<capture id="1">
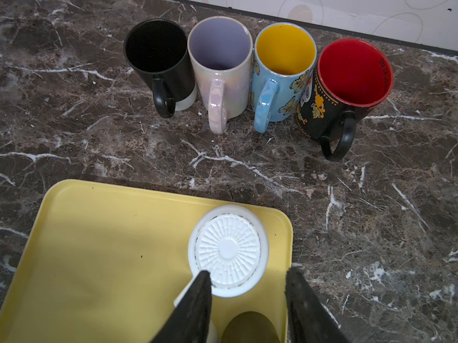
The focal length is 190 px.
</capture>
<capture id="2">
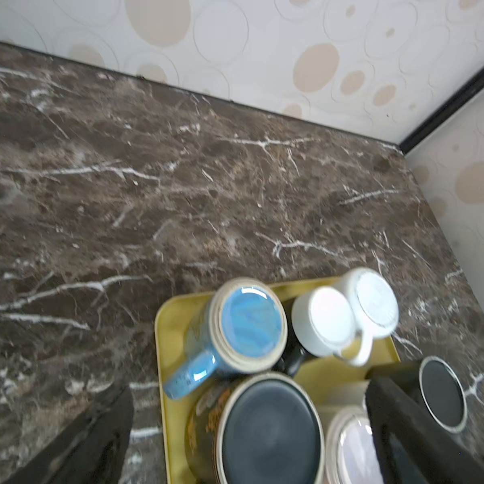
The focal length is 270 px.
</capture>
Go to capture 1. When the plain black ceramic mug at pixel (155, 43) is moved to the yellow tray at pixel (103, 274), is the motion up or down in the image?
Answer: down
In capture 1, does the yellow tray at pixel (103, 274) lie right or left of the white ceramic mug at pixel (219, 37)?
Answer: left
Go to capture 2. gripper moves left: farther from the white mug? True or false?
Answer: true
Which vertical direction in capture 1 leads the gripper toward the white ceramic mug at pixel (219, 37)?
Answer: up
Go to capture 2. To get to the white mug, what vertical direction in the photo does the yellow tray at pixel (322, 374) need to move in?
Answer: up
